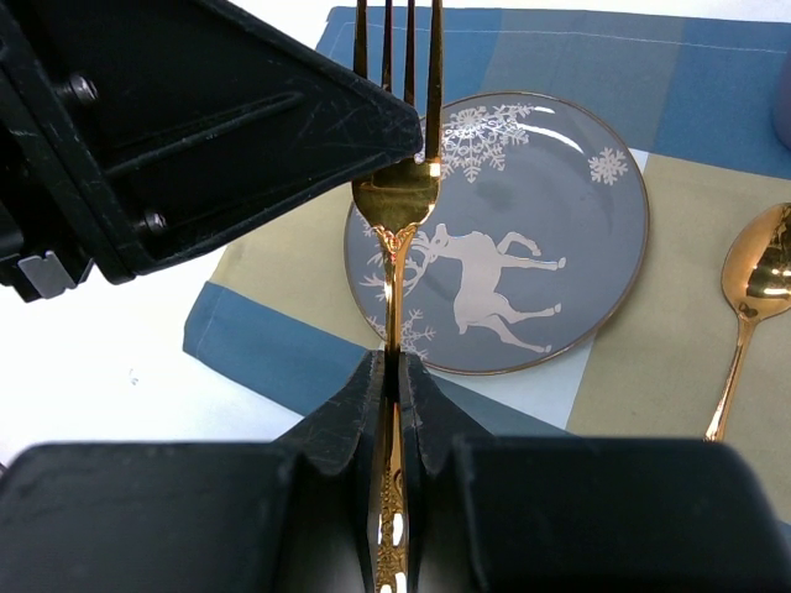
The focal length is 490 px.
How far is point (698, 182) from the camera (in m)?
0.313
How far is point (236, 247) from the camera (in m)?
0.437
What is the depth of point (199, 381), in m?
0.419
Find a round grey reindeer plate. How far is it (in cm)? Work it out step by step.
Location: (525, 256)
Edges: (498, 371), (562, 102)
Apparent size = √((562 - 498)² + (371 - 102)²) = 277 px
Real size ≈ 19.7 cm
Distance = focal length · real size / apparent size = 490 · 19.7 / 277 = 34.8 cm
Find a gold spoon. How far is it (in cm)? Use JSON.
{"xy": [757, 271], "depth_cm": 27.3}
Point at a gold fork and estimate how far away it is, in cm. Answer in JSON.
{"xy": [393, 198], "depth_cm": 14.1}
